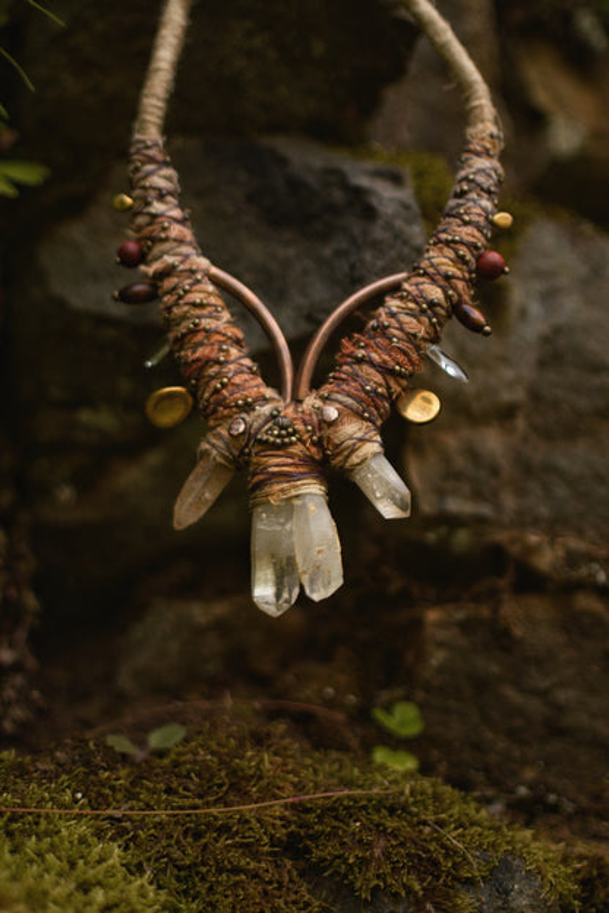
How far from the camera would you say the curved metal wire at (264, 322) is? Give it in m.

around 0.327 meters

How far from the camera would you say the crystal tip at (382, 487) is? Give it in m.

around 0.303 meters

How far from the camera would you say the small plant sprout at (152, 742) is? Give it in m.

around 0.341 meters

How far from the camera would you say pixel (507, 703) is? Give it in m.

around 0.376 meters

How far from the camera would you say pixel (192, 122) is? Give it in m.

around 0.403 meters

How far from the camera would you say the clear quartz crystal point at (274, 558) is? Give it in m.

around 0.299 meters

